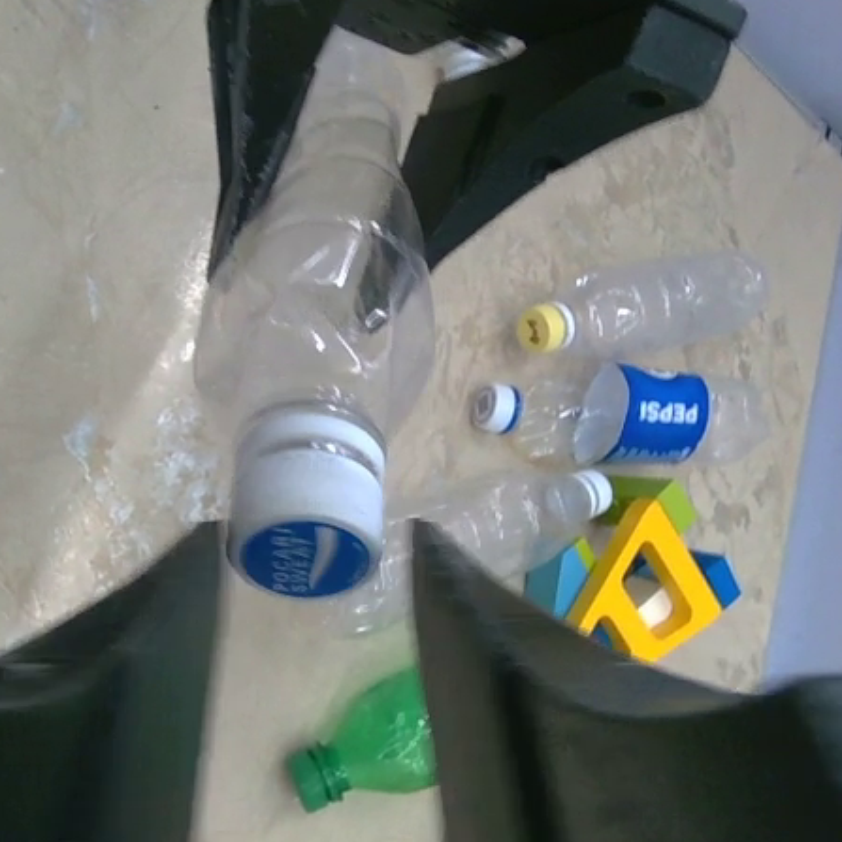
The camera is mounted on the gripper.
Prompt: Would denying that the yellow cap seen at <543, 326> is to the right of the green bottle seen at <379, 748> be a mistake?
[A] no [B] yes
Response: B

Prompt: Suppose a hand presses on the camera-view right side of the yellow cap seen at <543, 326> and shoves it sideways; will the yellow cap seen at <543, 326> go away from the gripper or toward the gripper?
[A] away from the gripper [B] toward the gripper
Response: B

